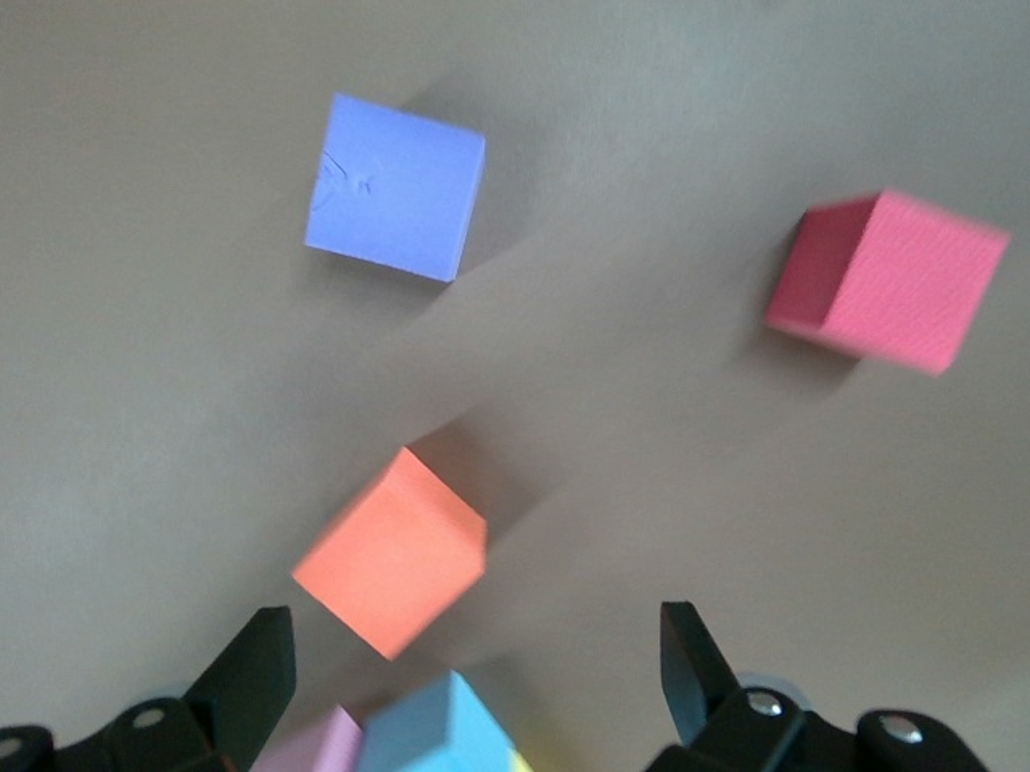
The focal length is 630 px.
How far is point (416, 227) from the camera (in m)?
0.249
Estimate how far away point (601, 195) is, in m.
0.307
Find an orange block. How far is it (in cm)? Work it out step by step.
Pixel: (391, 554)
Edge pixels: (346, 510), (449, 605)
Size in pixels = sqrt((449 - 346)^2 + (605 - 510)^2) = 140 px
Real size: about 6.3 cm
Depth = focal length * real size / size in pixels = 630 * 6.3 / 140 = 28.4 cm
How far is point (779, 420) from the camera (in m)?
0.333
